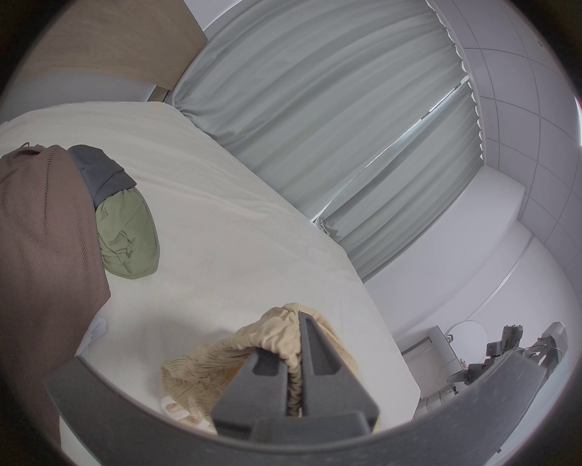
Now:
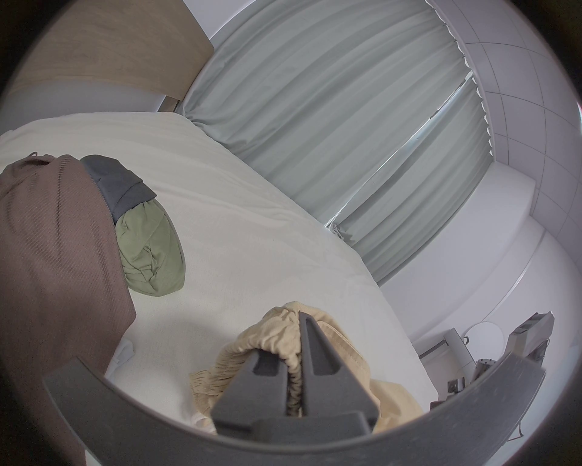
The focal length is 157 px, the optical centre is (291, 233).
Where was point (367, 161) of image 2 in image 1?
[355, 158]
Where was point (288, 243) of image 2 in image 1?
[268, 235]
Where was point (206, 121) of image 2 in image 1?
[195, 112]
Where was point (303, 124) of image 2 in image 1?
[293, 118]
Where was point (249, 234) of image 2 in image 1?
[228, 224]
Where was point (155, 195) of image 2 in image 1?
[135, 183]
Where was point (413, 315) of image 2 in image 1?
[397, 311]
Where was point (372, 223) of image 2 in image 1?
[358, 220]
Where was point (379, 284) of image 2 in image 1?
[364, 280]
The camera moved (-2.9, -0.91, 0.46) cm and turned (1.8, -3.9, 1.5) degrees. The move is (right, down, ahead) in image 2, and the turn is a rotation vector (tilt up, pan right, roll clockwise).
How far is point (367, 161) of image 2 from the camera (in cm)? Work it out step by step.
Same point in image 1: (355, 158)
Lens distortion: too large to triangulate
Estimated depth ≈ 108.3 cm
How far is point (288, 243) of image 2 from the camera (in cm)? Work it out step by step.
Same point in image 1: (268, 235)
Lens distortion: small
With the camera's turn undone = (268, 235) rotated by (-1.8, 3.9, -1.5) degrees = (279, 240)
Disparity in x = 279 - 288 = -9 px, too small to triangulate
Estimated depth ≈ 54.6 cm
